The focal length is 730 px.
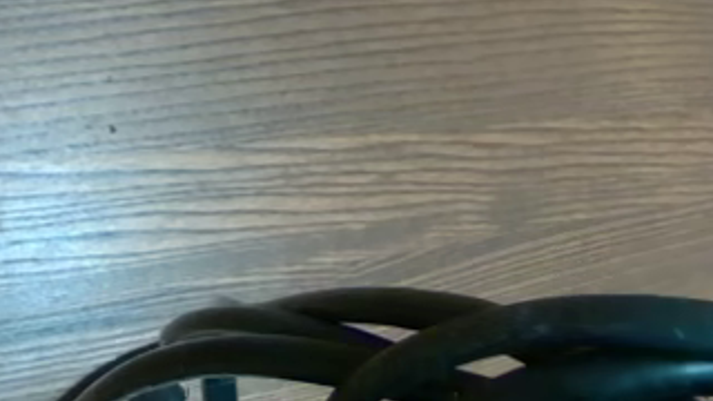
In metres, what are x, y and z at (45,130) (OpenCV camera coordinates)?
(-0.150, -0.034, 0.343)

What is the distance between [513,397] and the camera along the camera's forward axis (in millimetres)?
79

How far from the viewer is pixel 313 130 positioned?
417mm

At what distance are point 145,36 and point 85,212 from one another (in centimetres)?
10.0

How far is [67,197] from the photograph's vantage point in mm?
342

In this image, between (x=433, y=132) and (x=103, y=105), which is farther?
(x=433, y=132)

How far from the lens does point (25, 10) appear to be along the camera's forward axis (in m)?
0.349

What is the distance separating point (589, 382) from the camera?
0.079 m

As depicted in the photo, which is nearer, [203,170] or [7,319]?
[7,319]

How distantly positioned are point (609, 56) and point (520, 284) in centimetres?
20.8

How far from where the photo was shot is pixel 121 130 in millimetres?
362

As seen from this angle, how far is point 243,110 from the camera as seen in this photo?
0.397m

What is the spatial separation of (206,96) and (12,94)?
97 millimetres

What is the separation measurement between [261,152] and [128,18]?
0.326 ft

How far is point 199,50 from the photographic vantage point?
39.2cm

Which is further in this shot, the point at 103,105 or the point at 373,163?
the point at 373,163

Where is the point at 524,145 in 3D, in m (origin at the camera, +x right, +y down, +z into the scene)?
(0.114, -0.037, 0.498)

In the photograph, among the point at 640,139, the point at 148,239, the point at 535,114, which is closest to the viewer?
the point at 148,239

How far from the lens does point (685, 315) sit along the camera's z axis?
8.1 cm

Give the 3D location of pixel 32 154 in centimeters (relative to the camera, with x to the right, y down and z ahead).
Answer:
(-15.4, -2.2, 33.8)

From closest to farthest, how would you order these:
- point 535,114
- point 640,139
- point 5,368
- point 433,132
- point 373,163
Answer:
point 5,368 → point 373,163 → point 433,132 → point 535,114 → point 640,139

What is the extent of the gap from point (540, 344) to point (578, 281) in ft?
1.434

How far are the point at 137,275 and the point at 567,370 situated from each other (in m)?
0.302
